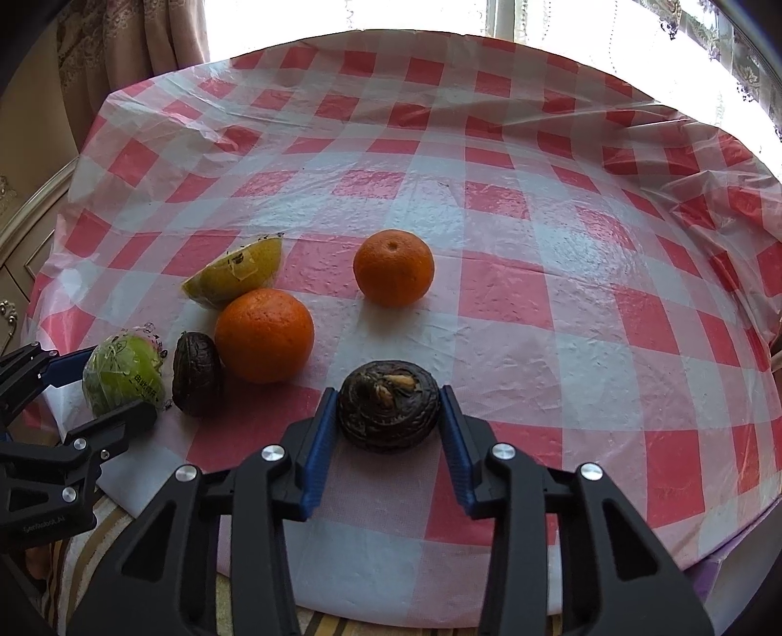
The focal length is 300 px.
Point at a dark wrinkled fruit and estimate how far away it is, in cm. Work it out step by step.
Location: (389, 400)
Opposite edges: (338, 406), (439, 406)
Size in pixels = 439 − 338 = 101 px
Actual size ≈ 3.8 cm
Depth = focal length × actual size / size in pixels = 300 × 3.8 / 101 = 11.3 cm
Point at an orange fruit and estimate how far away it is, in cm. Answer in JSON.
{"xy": [264, 334], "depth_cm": 11.3}
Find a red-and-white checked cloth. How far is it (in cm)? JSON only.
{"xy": [601, 306], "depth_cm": 16.2}
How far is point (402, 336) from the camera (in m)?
0.151
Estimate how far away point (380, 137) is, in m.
0.343
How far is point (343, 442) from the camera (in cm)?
11.9
